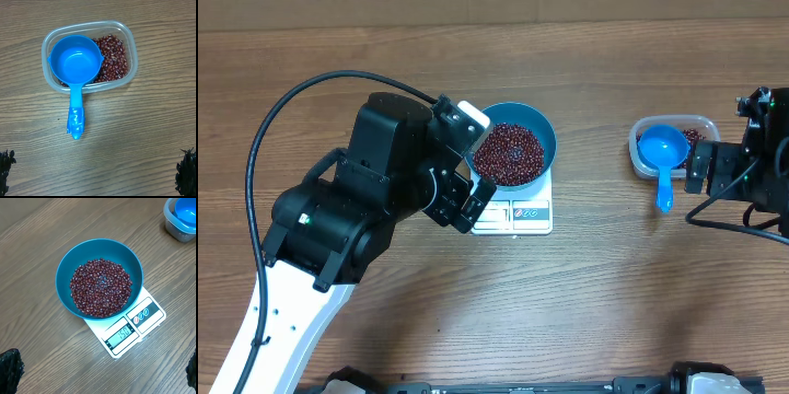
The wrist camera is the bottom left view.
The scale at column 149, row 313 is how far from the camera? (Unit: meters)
0.39m.
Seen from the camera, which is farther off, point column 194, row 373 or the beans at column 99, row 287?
The beans at column 99, row 287.
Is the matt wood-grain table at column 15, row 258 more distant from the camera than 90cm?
No.
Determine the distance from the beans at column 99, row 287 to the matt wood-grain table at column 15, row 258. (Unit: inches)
11in.
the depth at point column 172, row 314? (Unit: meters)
0.40m.
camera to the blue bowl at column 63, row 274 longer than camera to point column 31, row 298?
No.
